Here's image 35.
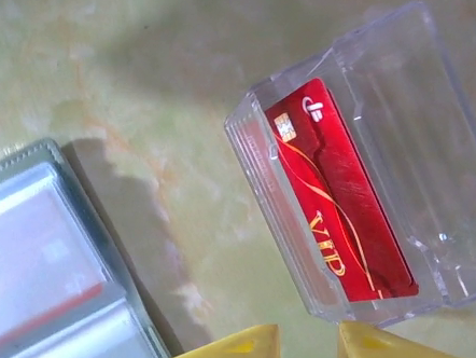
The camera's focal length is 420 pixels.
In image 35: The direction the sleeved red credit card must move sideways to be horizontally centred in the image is left.
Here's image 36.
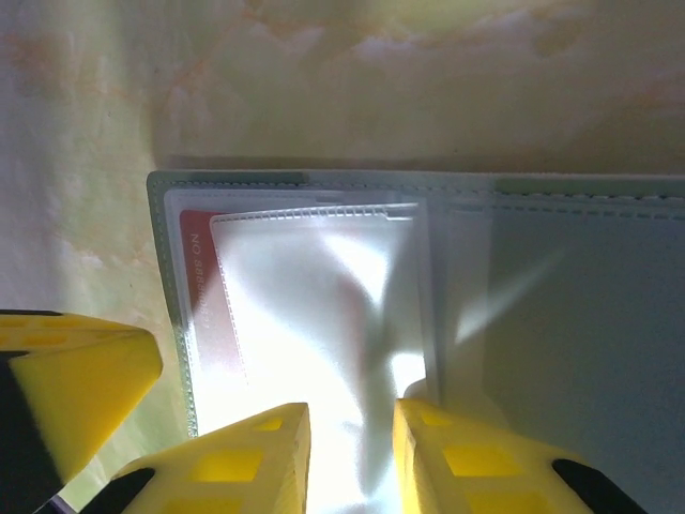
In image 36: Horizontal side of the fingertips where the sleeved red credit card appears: left
